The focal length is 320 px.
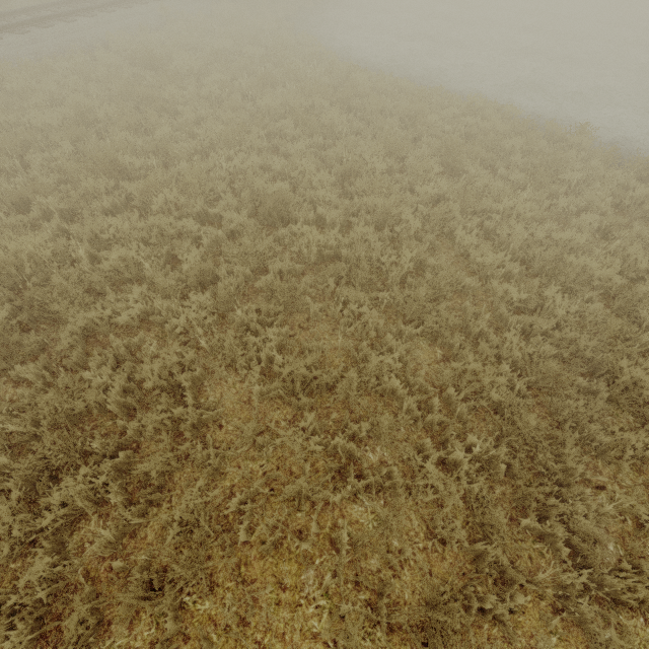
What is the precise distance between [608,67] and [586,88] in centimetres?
384

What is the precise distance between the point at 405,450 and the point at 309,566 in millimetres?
1552

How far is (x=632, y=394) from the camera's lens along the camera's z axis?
12.9ft

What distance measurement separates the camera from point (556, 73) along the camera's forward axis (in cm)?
1342

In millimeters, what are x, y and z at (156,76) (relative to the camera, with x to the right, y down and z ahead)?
(-5047, -7456, 9758)

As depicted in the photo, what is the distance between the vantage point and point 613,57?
50.1 feet

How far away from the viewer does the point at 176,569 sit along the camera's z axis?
2533 millimetres

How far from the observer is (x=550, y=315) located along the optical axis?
480cm

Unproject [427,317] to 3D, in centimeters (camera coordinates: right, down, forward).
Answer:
(157, -10, 496)

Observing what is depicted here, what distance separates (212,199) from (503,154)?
692 cm

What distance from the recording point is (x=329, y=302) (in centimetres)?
519

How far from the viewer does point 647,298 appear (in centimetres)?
500

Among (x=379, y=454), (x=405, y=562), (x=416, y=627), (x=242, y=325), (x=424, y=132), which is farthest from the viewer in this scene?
(x=424, y=132)

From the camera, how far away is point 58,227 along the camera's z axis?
5625 mm

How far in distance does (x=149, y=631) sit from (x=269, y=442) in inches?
71.9

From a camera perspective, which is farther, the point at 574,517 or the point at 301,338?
the point at 301,338

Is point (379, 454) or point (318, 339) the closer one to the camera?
point (379, 454)

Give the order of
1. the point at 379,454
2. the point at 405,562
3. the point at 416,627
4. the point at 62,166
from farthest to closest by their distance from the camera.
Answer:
the point at 62,166, the point at 379,454, the point at 405,562, the point at 416,627

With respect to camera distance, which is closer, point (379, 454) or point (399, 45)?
point (379, 454)

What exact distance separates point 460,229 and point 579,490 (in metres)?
4.14

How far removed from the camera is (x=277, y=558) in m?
3.17

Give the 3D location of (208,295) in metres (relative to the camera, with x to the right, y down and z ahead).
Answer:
(-1.68, -0.42, 4.69)

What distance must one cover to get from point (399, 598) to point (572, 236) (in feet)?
21.1
